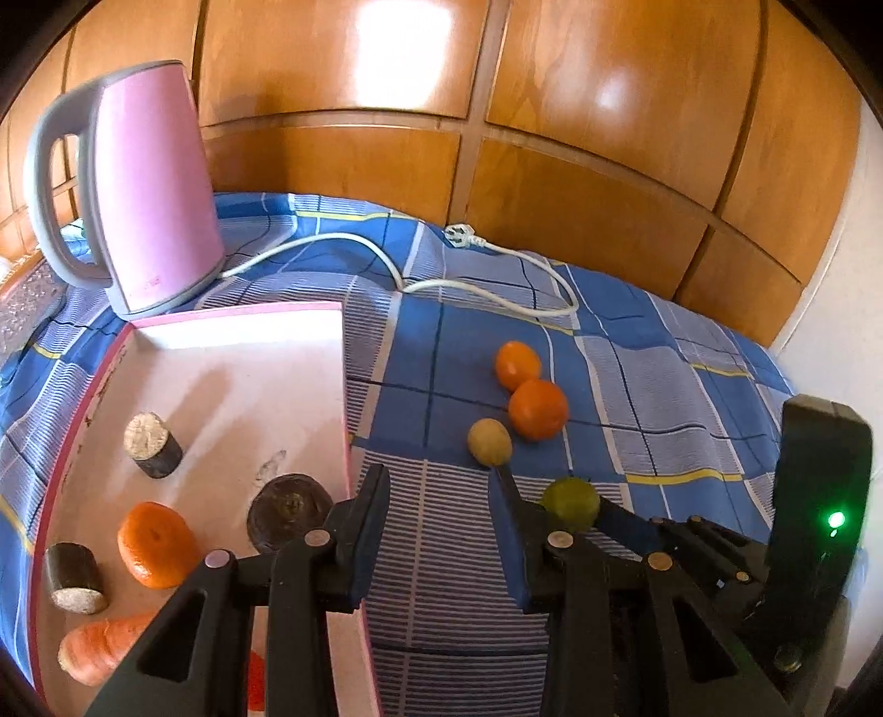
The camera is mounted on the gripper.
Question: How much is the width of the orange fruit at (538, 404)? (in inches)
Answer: 1.5

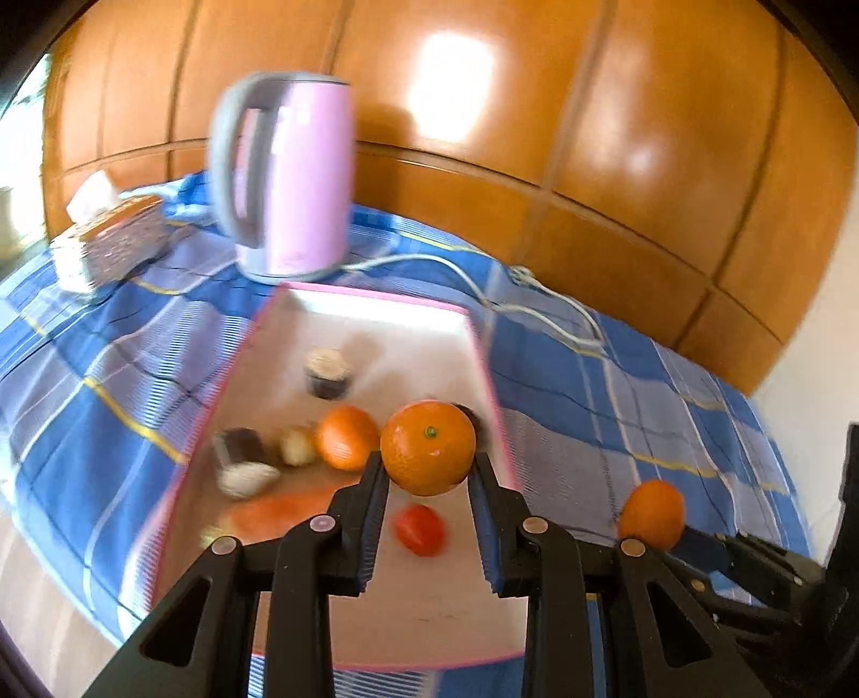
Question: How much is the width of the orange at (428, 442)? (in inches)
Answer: 1.2

